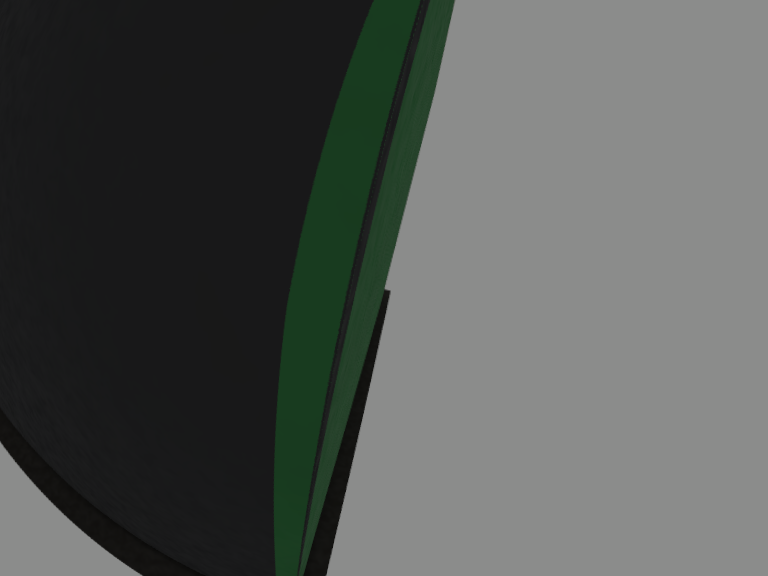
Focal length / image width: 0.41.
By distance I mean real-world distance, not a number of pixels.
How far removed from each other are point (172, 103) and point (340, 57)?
194 millimetres

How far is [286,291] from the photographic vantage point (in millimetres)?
305

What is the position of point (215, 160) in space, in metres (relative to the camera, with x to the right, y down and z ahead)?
(-0.169, -0.128, 0.270)

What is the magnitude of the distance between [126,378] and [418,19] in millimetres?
621

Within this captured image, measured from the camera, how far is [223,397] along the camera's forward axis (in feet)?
1.181

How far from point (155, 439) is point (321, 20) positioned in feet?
2.176

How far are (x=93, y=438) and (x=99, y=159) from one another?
2.189ft

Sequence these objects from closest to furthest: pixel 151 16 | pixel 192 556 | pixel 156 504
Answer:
pixel 151 16, pixel 156 504, pixel 192 556

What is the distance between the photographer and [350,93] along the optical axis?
0.243 metres

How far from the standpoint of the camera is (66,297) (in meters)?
0.352

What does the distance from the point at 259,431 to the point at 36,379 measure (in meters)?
0.808

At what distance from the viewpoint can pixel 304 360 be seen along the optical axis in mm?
328

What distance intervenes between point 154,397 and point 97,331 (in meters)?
0.147

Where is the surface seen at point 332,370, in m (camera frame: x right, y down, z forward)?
(-0.055, 0.088, 0.328)

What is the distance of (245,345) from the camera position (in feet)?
1.083

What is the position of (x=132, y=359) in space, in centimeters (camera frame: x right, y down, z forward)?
(-38.0, 10.8, 36.5)

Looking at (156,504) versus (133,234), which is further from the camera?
(156,504)

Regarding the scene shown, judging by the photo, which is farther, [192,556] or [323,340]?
[192,556]

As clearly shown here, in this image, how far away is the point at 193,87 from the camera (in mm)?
246

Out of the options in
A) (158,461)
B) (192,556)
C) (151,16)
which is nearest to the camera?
(151,16)

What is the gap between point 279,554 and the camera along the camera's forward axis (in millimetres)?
509

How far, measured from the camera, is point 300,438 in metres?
0.367

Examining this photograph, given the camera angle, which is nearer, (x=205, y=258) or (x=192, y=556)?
(x=205, y=258)
